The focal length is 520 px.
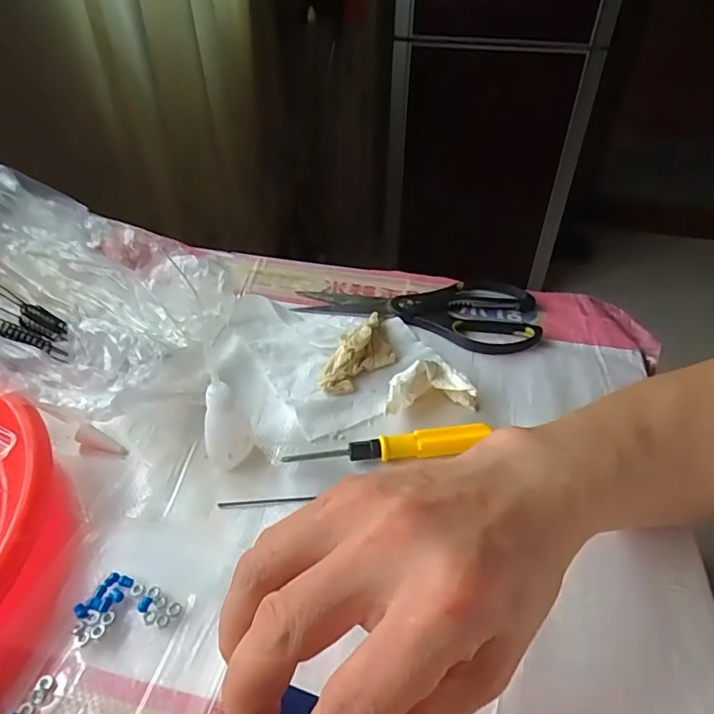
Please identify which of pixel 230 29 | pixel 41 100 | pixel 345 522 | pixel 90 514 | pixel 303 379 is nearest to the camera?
pixel 345 522

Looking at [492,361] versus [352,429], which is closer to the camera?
[352,429]

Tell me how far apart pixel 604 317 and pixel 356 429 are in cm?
27.4

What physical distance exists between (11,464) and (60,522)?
0.058 metres

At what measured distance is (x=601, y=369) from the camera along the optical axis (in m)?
0.436

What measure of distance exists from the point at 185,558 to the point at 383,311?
269 mm

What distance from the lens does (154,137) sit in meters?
1.081

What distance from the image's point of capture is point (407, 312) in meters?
0.478

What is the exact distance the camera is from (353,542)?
0.546ft

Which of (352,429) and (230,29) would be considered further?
(230,29)

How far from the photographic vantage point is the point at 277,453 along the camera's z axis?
36.7 cm

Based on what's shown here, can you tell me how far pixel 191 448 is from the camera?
0.366m

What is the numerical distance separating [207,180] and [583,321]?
3.475ft

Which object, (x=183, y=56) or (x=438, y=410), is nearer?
(x=438, y=410)

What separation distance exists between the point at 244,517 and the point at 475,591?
0.689ft

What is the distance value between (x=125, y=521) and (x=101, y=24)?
94.4 cm

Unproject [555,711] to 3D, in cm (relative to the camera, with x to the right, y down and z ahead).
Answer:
(9.4, 16.8, 24.8)

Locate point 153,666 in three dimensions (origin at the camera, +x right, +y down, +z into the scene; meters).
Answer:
(-0.102, 0.156, 0.263)

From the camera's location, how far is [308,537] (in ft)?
0.580

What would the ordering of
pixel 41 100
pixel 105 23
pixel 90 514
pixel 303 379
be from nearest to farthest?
1. pixel 90 514
2. pixel 303 379
3. pixel 105 23
4. pixel 41 100

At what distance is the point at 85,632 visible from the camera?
26.9 cm

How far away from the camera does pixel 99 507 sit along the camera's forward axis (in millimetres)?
334

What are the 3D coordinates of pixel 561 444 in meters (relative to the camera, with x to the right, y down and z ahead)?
(0.091, 0.039, 0.232)
